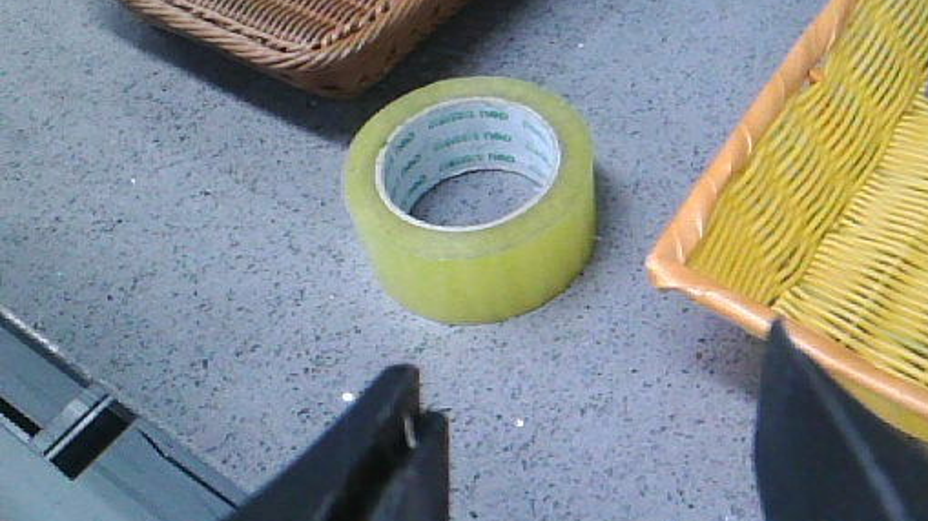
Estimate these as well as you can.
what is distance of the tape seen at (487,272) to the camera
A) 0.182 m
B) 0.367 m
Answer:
B
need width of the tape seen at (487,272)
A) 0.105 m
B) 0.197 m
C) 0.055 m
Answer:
A
